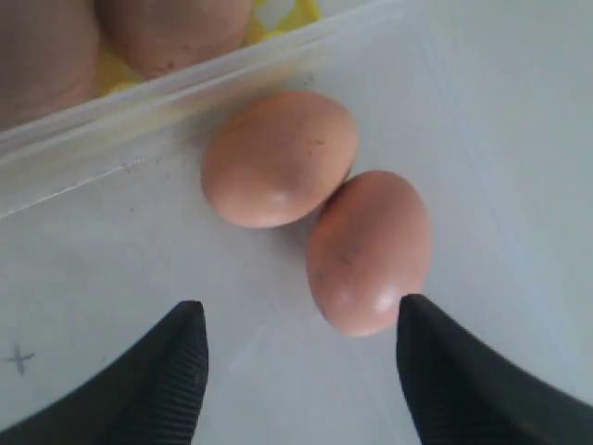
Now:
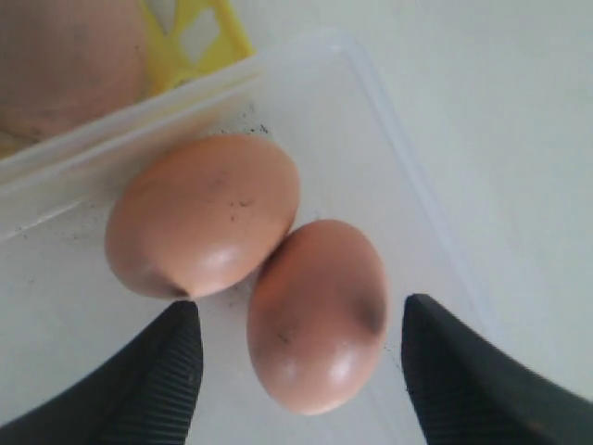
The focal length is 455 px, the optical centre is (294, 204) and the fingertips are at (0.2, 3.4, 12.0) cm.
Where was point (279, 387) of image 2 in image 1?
[334, 308]
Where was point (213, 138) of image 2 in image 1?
[286, 93]
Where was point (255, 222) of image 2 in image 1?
[327, 159]
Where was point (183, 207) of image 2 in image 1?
[271, 141]
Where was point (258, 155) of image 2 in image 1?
[327, 107]
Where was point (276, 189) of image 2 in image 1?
[342, 135]
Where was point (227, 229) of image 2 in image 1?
[305, 162]
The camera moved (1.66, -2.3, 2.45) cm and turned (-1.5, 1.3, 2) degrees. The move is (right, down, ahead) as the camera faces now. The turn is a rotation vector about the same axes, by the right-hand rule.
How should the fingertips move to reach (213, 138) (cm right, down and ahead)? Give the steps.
Match in image 1: (286, 93)
Lens distortion: small
Corrected for the turn = (286, 93) rotated by (1.5, -1.3, -2) degrees = (271, 81)
Shift in x = 271 - 213 = 58 px
Pixels from centre = 271 - 294 = -23 px
Depth = (focal length * move right - pixels from centre * move ahead) / shift = (455 * 1.66 - (-23) * 2.45) / 58 = (755.3 - (-56.35)) / 58 = 811.65 / 58 = 14.0 cm
Right of the camera = (x - centre x) * depth / focal length = (213 - 294) * 14.0 / 455 = -2.5 cm
Down from the camera = (y - centre y) * depth / focal length = (138 - 204) * 14.0 / 455 = -2.0 cm
Offset = (right, down, depth) - fingertips = (-2.5, -2.0, 14.0) - (0.2, 3.4, 12.0) = (-2.7, -5.4, 2.0) cm
Would closing now pinch that exact spot? no
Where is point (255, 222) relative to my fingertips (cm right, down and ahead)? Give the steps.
Match in image 1: (327, 159)
Lens distortion: small
Corrected for the turn = (327, 159) rotated by (1.5, -1.3, -2) degrees = (315, 146)
Shift in y = 146 - 222 = -76 px
Pixels from centre = 146 - 204 = -58 px
Depth = (focal length * move down - pixels from centre * move ahead) / shift = (455 * (-2.3) - (-58) * 2.45) / (-76) = (-1046.5 - (-142.1)) / (-76) = -904.4 / (-76) = 11.9 cm
Right of the camera = (x - centre x) * depth / focal length = (255 - 294) * 11.9 / 455 = -1.0 cm
Down from the camera = (y - centre y) * depth / focal length = (222 - 204) * 11.9 / 455 = 0.5 cm
Offset = (right, down, depth) - fingertips = (-1.0, 0.5, 11.9) - (0.2, 3.4, 12.0) = (-1.2, -2.9, -0.1) cm
Would closing now pinch that exact spot? no
